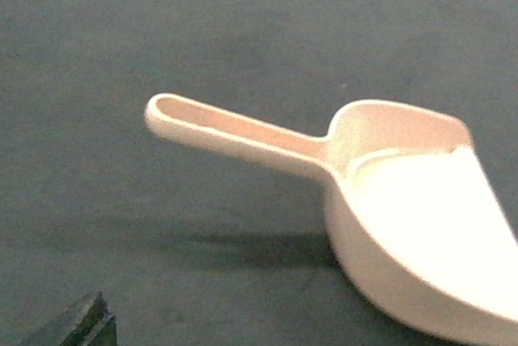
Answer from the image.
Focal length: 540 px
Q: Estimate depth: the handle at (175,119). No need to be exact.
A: 0.33 metres.
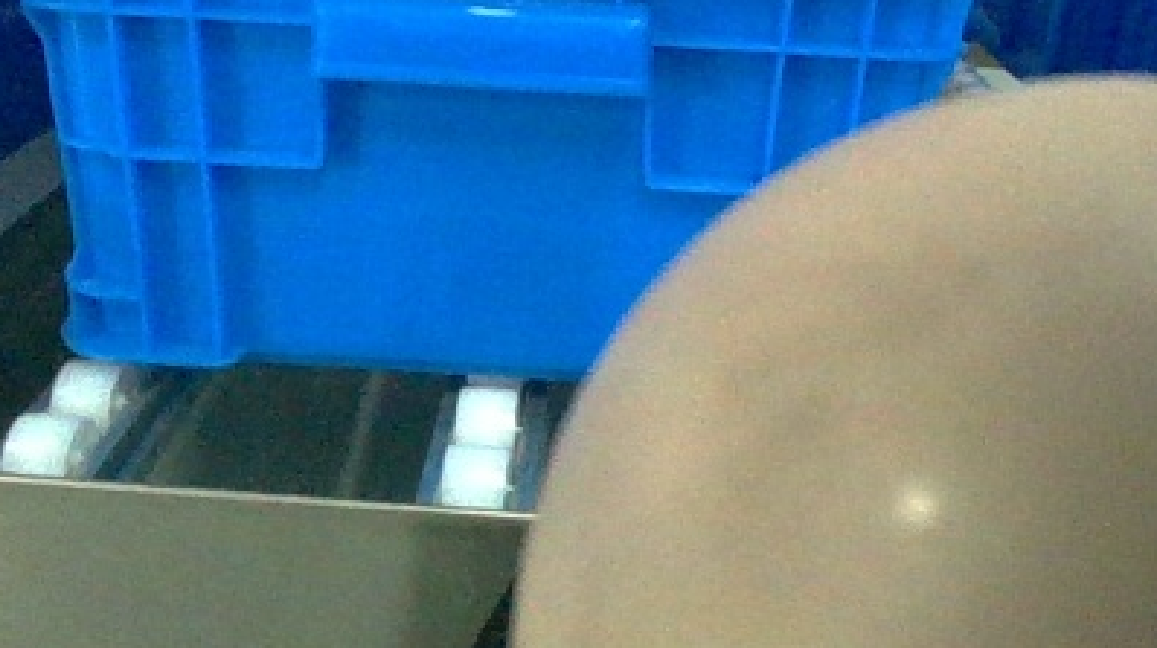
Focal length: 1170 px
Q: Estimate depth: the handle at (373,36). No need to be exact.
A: 0.35 metres.
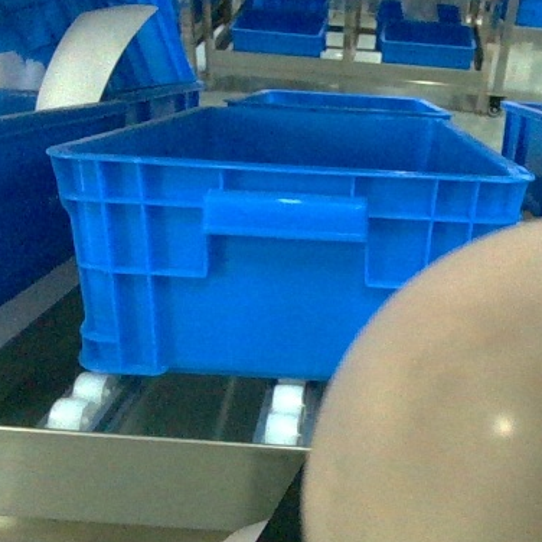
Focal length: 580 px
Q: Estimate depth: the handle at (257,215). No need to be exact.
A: 0.36 metres.
